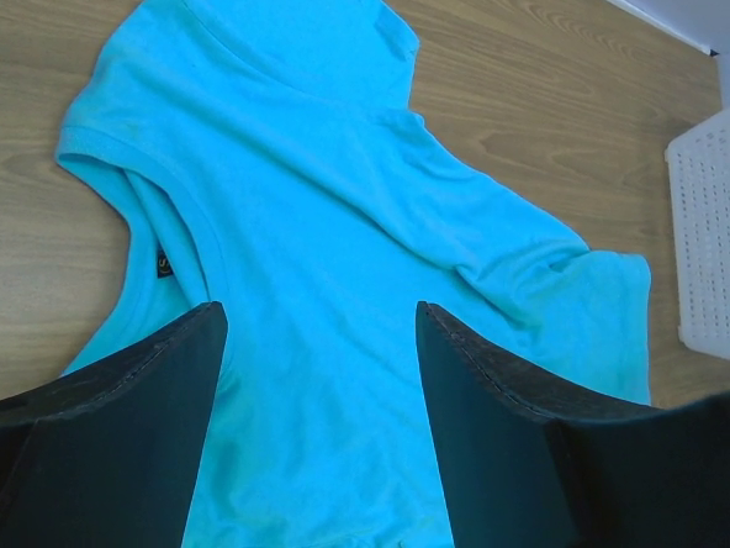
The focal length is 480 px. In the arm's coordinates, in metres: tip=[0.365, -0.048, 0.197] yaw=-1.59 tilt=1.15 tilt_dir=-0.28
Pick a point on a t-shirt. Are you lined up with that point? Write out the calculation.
T-shirt: pixel (243, 125)
Spot straight below the gripper: (189, 332)
Error right in the image ≈ 0.026 m
Error up in the image ≈ 0.142 m
Image right, in the arm's axes = (cos(yaw), sin(yaw)) = (cos(-1.59), sin(-1.59)) = (-0.019, -1.000)
Image up, in the arm's axes = (-sin(yaw), cos(yaw)) = (1.000, -0.019)
Move = error right × image right + error up × image up = 0.026 × (-0.019, -1.000) + 0.142 × (1.000, -0.019) = (0.142, -0.029) m
Goal = tip + move = (0.365, -0.048) + (0.142, -0.029) = (0.507, -0.077) m
Length of the move = √(0.142² + (-0.029)²) = 0.145 m
Lined up (within 0.02 m)? 0.145 ≥ 0.02, so no
